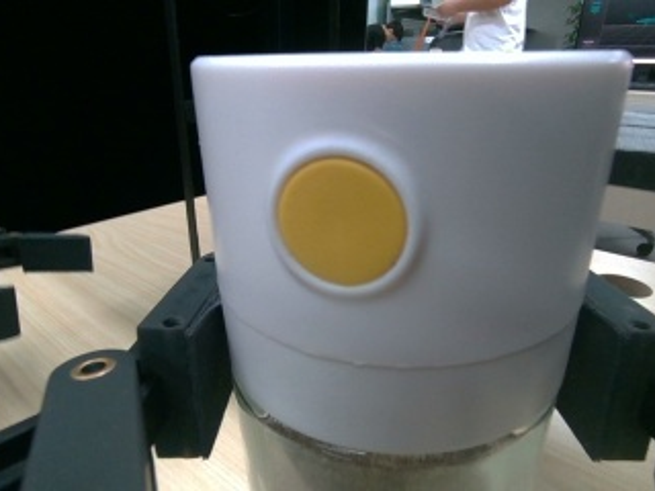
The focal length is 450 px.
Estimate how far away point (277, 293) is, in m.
0.063
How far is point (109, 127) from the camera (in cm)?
119.4
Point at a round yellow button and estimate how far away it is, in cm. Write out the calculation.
Pixel: (340, 209)
Opposite edges: (294, 172), (389, 267)
Size in pixels = sqrt((389 - 294)**2 + (267 - 172)**2) = 134 px
Real size ~ 1.7 cm
Distance = focal length * real size / size in pixels = 450 * 1.7 / 134 = 5.7 cm
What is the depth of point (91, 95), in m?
1.144
